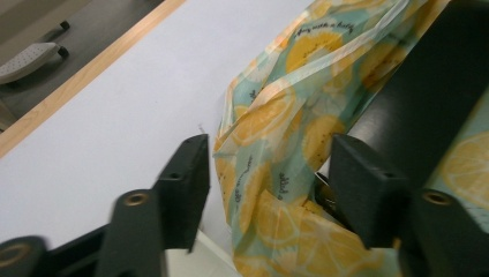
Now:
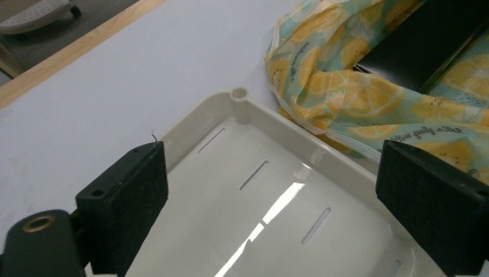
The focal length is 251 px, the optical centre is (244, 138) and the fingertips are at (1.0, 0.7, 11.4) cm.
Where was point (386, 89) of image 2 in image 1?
[355, 246]
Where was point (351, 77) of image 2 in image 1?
[304, 225]
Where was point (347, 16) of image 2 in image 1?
[301, 103]
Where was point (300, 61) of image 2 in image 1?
[243, 187]
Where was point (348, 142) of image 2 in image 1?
out of view
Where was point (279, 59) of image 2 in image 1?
[223, 159]
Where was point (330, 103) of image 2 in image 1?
[278, 265]
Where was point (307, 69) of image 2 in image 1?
[250, 203]
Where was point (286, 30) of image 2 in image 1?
[241, 96]
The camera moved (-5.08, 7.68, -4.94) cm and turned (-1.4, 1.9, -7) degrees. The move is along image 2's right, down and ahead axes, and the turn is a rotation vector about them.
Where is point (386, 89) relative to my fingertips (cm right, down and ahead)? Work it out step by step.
In image 1: (355, 246)
Lens distortion: small
Without the rotation = (355, 246) rotated by (1.4, -1.9, 7) degrees = (331, 249)
Disparity in y = 249 - 89 = 160 px
Pixels from centre = 249 - 138 = 111 px
Depth = (focal length * move down - pixels from centre * move ahead) / disparity = (251 * 7.68 - 111 * (-4.94)) / 160 = (1927.68 - (-548.34)) / 160 = 2476.02 / 160 = 15.5 cm
Right of the camera = (x - centre x) * depth / focal length = (386 - 244) * 15.5 / 251 = 8.8 cm
Down from the camera = (y - centre y) * depth / focal length = (89 - 138) * 15.5 / 251 = -3.0 cm
From the fingertips = (right, down, depth) - fingertips = (8.8, -3.0, 15.5) - (1.0, 0.7, 11.4) = (7.8, -3.7, 4.1) cm
Is that point where the fingertips would close? no
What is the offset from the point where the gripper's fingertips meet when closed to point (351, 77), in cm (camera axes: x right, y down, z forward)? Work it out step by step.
In image 1: (304, 225)
Lens distortion: small
Without the rotation = (304, 225) rotated by (1.4, -1.9, 7) degrees = (284, 224)
Disparity in y = 224 - 77 = 147 px
Pixels from centre = 224 - 138 = 86 px
Depth = (focal length * move down - pixels from centre * move ahead) / disparity = (251 * 7.68 - 86 * (-4.94)) / 147 = (1927.68 - (-424.84)) / 147 = 2352.52 / 147 = 16.0 cm
Right of the camera = (x - centre x) * depth / focal length = (351 - 244) * 16.0 / 251 = 6.8 cm
Down from the camera = (y - centre y) * depth / focal length = (77 - 138) * 16.0 / 251 = -3.9 cm
From the fingertips = (right, down, depth) - fingertips = (6.8, -3.9, 16.0) - (1.0, 0.7, 11.4) = (5.8, -4.6, 4.6) cm
Is that point where the fingertips would close? no
